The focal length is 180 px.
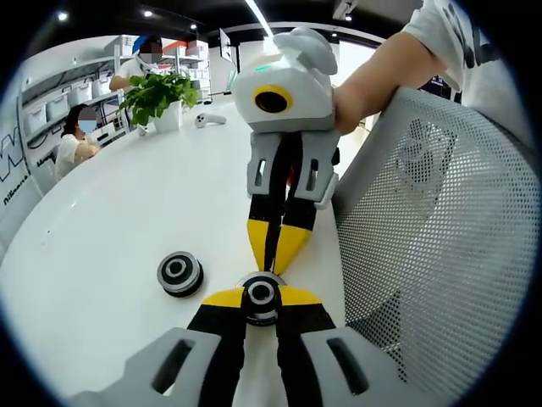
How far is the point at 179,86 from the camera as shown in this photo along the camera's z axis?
0.538 meters

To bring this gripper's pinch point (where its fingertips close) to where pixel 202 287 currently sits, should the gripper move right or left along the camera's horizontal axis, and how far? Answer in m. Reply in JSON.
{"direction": "left", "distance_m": 0.064}

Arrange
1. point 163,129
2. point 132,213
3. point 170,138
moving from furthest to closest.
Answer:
point 163,129
point 170,138
point 132,213

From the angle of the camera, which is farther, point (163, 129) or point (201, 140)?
point (163, 129)

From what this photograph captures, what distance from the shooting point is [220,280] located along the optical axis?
0.491 ft

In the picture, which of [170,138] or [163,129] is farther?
[163,129]

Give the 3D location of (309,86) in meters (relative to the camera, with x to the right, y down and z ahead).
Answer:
(0.026, -0.080, 0.096)

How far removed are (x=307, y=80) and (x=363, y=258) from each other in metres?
0.173

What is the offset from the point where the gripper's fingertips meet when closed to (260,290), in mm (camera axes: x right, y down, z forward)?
(-10, 4, 10)

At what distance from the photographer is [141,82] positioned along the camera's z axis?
0.483m

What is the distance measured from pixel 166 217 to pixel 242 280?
154 mm

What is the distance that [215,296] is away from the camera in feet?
0.308

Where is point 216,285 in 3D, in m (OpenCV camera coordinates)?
(-0.048, 0.069, 0.145)

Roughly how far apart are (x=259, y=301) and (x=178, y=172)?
12.00 inches

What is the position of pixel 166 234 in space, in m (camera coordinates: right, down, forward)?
(-0.127, 0.033, 0.194)

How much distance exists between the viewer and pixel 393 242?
14.3 cm

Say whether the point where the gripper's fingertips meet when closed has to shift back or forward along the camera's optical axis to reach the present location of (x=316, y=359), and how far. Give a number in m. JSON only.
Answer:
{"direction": "back", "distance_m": 0.070}

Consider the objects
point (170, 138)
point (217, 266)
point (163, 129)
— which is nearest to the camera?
point (217, 266)

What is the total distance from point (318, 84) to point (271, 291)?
0.490ft

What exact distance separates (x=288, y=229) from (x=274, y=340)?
8.9 cm

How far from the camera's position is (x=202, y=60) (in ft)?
9.945

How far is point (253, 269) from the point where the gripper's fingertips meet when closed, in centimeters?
4.8

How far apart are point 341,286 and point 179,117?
33.88 inches

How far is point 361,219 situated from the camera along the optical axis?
0.658 ft

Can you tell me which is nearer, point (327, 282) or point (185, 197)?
point (327, 282)

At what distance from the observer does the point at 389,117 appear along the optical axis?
0.170m

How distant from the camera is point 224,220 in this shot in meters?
0.212
